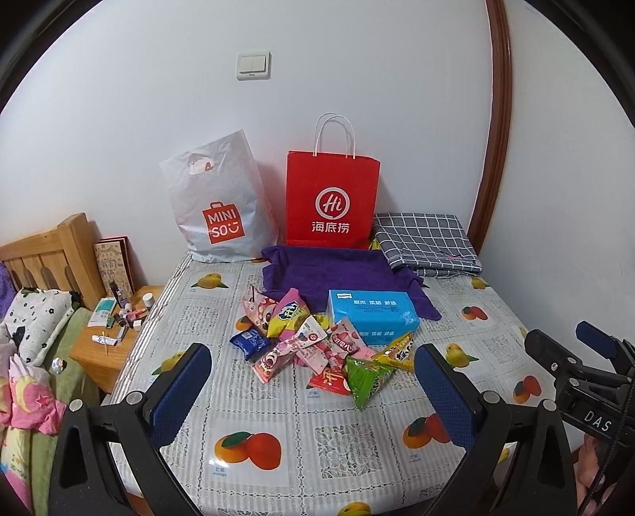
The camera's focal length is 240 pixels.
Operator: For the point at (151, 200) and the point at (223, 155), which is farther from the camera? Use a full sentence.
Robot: In terms of distance to the camera, between the point at (151, 200) and the point at (223, 155) the larger belongs to the point at (151, 200).
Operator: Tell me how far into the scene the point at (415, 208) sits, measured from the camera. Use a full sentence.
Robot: Measured from the camera, the point at (415, 208) is 28.8 inches away.
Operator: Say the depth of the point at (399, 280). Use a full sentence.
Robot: Relative to the camera, the point at (399, 280) sits at a depth of 22.9 inches.
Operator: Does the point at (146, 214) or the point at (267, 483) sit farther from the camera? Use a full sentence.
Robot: Between the point at (146, 214) and the point at (267, 483), the object deeper in the scene is the point at (146, 214).
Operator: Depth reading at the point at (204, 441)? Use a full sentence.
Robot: The range from the camera to the point at (204, 441) is 9.3 inches.
